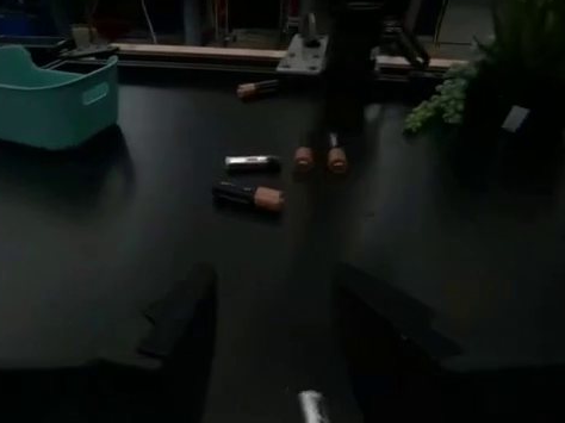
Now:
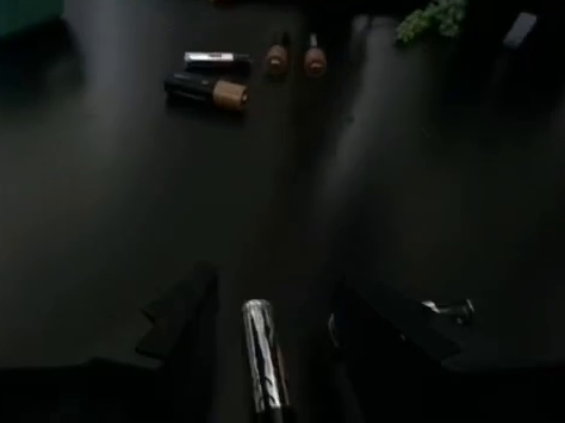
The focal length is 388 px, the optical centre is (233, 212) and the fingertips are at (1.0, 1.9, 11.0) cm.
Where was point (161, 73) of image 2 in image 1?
[206, 175]
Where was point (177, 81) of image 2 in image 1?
[223, 187]
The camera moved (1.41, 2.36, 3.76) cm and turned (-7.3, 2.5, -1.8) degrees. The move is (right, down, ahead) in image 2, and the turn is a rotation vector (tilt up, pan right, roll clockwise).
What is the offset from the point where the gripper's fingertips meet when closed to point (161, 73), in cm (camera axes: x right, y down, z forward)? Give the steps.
Same point in image 1: (206, 175)
Lens distortion: small
Without the rotation = (206, 175) rotated by (7.3, -2.5, 1.8) degrees = (190, 123)
Parallax in y = 123 − 73 = 50 px
Pixels from centre = 123 − 212 = -89 px
Depth = (focal length × move down − pixels from centre × move ahead) / parallax = (388 × 2.36 − (-89) × 3.76) / 50 = (915.68 − (-334.64)) / 50 = 1250.32 / 50 = 25.0 cm
Right of the camera = (x − centre x) × depth / focal length = (161 − 233) × 25.0 / 388 = -4.6 cm
Down from the camera = (y − centre y) × depth / focal length = (73 − 212) × 25.0 / 388 = -9.0 cm
Offset = (right, down, depth) − fingertips = (-4.6, -9.0, 25.0) − (1.0, 1.9, 11.0) = (-5.6, -10.9, 14.0) cm
Would the fingertips close on that exact spot? no
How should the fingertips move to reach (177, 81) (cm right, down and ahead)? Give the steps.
Same point in image 1: (223, 187)
Lens distortion: small
Without the rotation = (223, 187) rotated by (7.3, -2.5, 1.8) degrees = (207, 136)
Parallax in y = 136 − 81 = 55 px
Pixels from centre = 136 − 212 = -76 px
Depth = (focal length × move down − pixels from centre × move ahead) / parallax = (388 × 2.36 − (-76) × 3.76) / 55 = (915.68 − (-285.76)) / 55 = 1201.44 / 55 = 21.8 cm
Right of the camera = (x − centre x) × depth / focal length = (177 − 233) × 21.8 / 388 = -3.1 cm
Down from the camera = (y − centre y) × depth / focal length = (81 − 212) × 21.8 / 388 = -7.4 cm
Offset = (right, down, depth) − fingertips = (-3.1, -7.4, 21.8) − (1.0, 1.9, 11.0) = (-4.1, -9.3, 10.8) cm
Would the fingertips close on that exact spot? no
